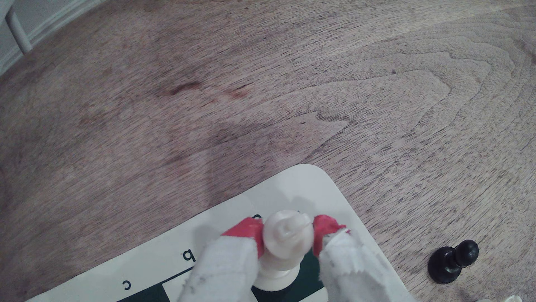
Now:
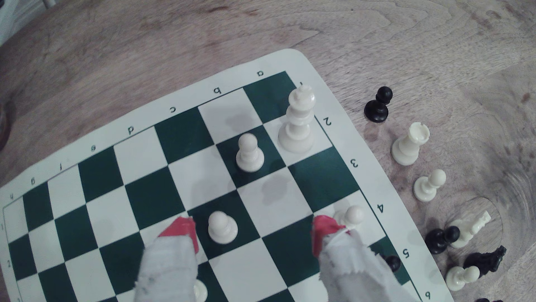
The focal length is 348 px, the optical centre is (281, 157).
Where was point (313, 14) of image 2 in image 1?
[337, 88]
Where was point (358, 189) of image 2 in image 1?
out of view
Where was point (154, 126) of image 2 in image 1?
out of view
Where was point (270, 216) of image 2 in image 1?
out of view
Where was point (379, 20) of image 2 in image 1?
[435, 87]
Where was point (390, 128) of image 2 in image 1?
[463, 287]
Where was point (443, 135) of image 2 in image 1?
[523, 271]
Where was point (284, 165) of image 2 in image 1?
out of view
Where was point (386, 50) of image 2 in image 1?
[452, 144]
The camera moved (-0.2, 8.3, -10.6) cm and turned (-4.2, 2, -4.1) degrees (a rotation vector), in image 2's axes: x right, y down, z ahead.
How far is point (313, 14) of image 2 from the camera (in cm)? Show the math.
In image 1: (337, 88)
Lens distortion: too large to triangulate
Depth ≈ 30.1 cm
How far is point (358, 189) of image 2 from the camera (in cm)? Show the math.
In image 1: out of view, so can't triangulate
Depth ≈ 23.0 cm
